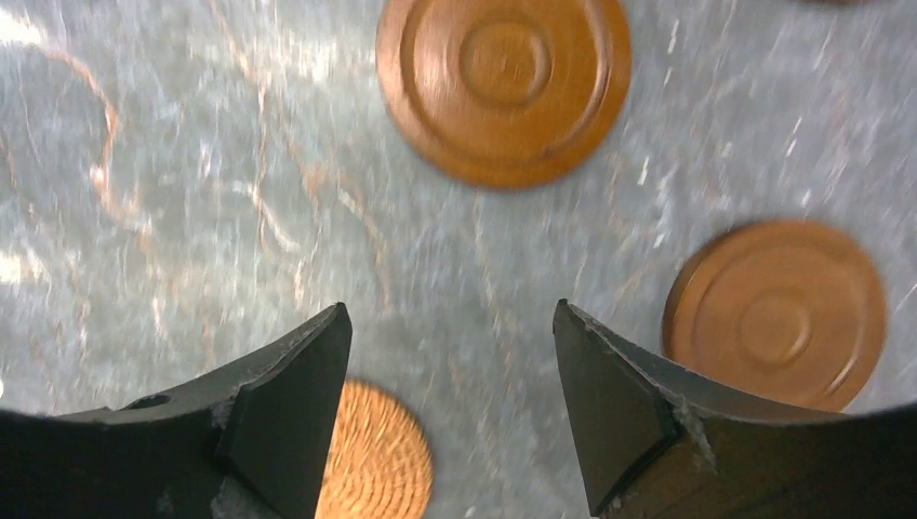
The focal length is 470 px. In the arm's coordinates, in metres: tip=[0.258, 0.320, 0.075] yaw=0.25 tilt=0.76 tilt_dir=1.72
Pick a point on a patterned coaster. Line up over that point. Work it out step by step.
Patterned coaster: at (372, 454)
Going straight down, the gripper lands at: (438, 276)
Offset right in the image ≈ -0.033 m
Offset up in the image ≈ -0.084 m
Image right, in the arm's axes = (cos(yaw), sin(yaw)) = (cos(0.25), sin(0.25)) = (0.969, 0.247)
Image up, in the arm's axes = (-sin(yaw), cos(yaw)) = (-0.247, 0.969)
Move = offset right * image right + offset up * image up = -0.033 * (0.969, 0.247) + (-0.084) * (-0.247, 0.969) = (-0.011, -0.090) m
Target = tip + move = (0.258, 0.320) + (-0.011, -0.090) = (0.247, 0.230) m
Length of the move = sqrt((-0.011)^2 + (-0.090)^2) = 0.091 m
Lined up before moving (within 0.02 m)? 0.091 >= 0.02, so no
